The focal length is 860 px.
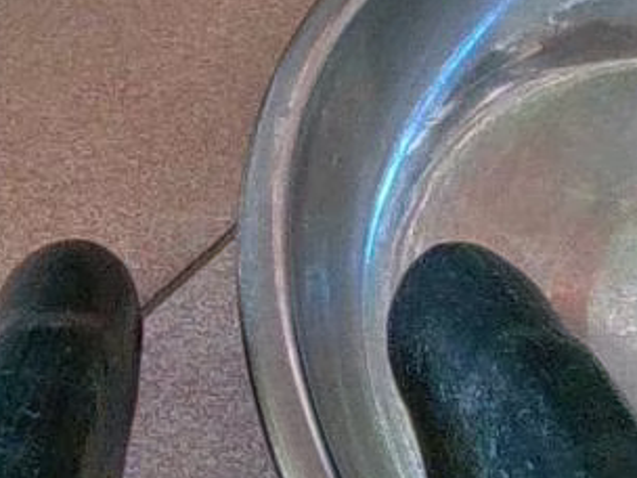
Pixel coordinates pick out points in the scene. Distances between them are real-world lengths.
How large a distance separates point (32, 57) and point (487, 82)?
8.7cm

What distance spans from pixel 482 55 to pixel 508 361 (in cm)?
9.6

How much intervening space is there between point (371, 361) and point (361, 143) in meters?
0.04

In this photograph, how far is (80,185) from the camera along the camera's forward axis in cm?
14.0

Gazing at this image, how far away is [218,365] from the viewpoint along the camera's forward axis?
123mm

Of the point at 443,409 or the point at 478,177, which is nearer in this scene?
the point at 443,409

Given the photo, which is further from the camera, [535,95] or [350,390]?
[535,95]

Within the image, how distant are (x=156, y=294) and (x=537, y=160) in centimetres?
7.4

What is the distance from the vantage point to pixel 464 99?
159mm

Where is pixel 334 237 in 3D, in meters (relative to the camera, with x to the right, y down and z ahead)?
(0.002, 0.000, 0.132)

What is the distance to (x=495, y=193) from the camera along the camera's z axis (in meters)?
0.15

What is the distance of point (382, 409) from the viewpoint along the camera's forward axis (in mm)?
124

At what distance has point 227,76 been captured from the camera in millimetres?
157

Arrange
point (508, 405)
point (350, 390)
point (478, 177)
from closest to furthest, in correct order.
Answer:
point (508, 405) → point (350, 390) → point (478, 177)

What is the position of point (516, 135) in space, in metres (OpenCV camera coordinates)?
(0.036, -0.019, 0.160)

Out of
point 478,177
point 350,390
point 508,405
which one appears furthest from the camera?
point 478,177

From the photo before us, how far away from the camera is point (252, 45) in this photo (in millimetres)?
162

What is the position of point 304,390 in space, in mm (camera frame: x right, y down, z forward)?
(-2, 18, 97)

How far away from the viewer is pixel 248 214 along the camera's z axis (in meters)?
0.11

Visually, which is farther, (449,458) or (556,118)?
(556,118)

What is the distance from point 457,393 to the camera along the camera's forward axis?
7.9 cm

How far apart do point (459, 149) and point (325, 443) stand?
76 millimetres
